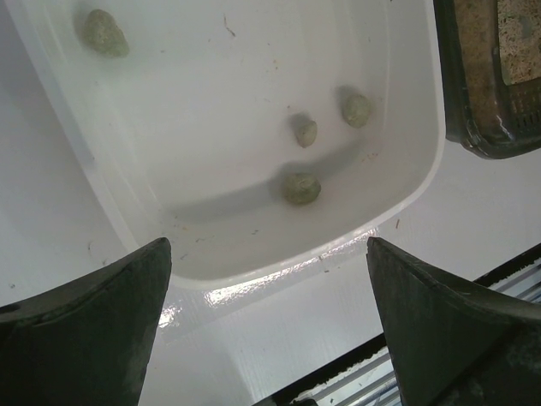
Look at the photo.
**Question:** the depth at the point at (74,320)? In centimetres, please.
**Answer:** 7.8 centimetres.

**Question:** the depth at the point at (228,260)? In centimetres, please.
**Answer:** 26.0 centimetres.

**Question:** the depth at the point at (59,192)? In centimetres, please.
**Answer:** 25.9 centimetres.

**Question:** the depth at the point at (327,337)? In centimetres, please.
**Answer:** 37.5 centimetres.

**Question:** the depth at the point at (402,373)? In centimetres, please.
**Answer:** 11.0 centimetres.

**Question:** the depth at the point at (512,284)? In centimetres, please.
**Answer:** 48.0 centimetres.

